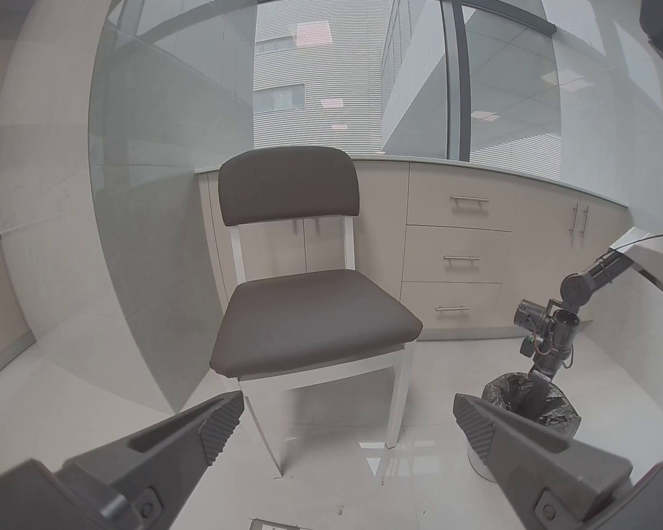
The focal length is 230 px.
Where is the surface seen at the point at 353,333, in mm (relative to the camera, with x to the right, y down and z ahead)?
(35, 111, 358)

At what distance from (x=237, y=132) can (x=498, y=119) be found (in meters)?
1.447

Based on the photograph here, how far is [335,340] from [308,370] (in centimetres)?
7.1

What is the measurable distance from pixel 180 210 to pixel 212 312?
444mm

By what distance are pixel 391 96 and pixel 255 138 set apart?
32.82 inches

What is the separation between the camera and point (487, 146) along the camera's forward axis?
106.4 cm

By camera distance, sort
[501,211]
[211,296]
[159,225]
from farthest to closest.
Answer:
[211,296]
[501,211]
[159,225]

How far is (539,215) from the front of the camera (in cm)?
71.1

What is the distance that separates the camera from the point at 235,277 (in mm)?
934

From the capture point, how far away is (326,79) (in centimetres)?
112.8

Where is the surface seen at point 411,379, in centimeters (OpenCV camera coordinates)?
(31.0, 44.5, 79.6)

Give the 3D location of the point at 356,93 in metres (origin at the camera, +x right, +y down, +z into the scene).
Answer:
(0.131, -0.983, 1.140)

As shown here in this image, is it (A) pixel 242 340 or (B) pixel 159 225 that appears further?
(B) pixel 159 225

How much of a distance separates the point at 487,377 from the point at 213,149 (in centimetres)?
151.2

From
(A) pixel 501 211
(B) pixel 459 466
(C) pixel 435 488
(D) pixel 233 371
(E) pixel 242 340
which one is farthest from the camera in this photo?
(A) pixel 501 211

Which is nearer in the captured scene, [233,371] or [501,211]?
[233,371]

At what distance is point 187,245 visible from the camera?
2.520ft

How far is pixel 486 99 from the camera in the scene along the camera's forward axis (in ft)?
3.199

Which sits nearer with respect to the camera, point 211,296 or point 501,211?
point 501,211

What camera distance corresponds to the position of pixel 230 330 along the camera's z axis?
1.240 feet

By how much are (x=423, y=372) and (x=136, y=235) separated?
1.104 metres

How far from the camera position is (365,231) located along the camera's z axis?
82.9 centimetres

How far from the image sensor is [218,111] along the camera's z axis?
0.880 meters
